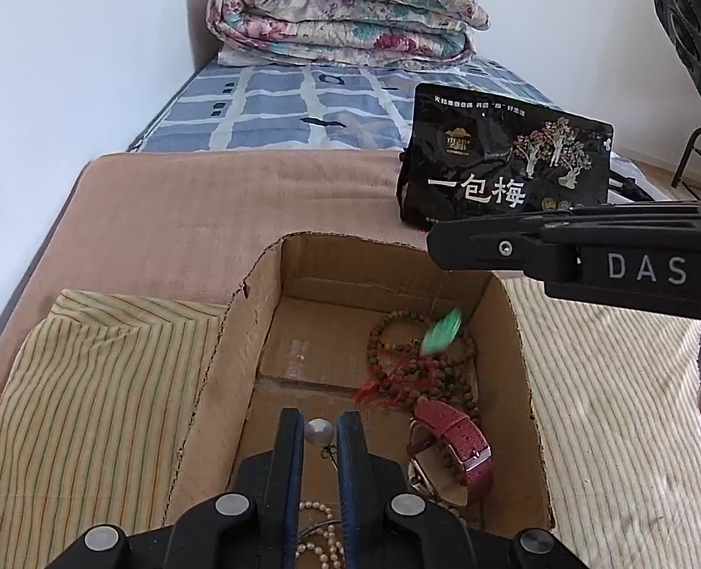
**Question:** What's the range from the camera to the black snack pouch at (504, 166), in inches? No need to be exact. Number only.
**Answer:** 16

**Question:** how far between the black snack pouch at (504, 166) and the red-strapped watch at (456, 443)
In inches, please. No need to be exact. Number only.
**Answer:** 12

**Question:** Figure out whether the shallow cardboard box at (517, 380) or the red-strapped watch at (456, 443) is nearer the camera.
**Answer:** red-strapped watch

**Question:** How far does the surface at (123, 389) lie from the point of view of this shot, in inches? No need to be exact. Number only.
**Answer:** 10

